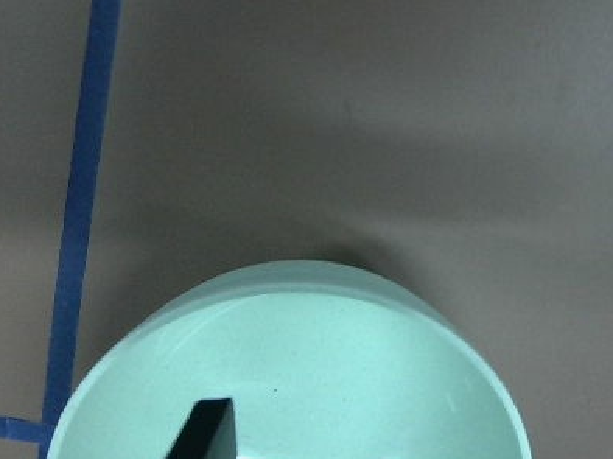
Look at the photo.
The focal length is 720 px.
Could you estimate how far the green bowl at pixel 290,400 is from the fingertips of the gripper?
1: 12.6 centimetres
2: 2.8 centimetres
3: 7.6 centimetres
4: 4.6 centimetres
-> 1
